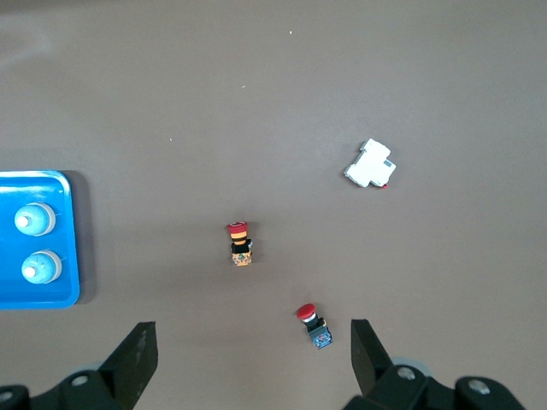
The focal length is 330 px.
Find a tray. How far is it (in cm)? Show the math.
Location: (21, 187)
Opposite edges: (39, 171), (39, 307)
Size in pixels = 307 - 171 = 136 px
Real size: about 26.2 cm
Distance = focal length * real size / size in pixels = 330 * 26.2 / 136 = 63.6 cm
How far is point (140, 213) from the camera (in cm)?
63.6
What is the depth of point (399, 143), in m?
0.603
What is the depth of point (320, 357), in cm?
65.1
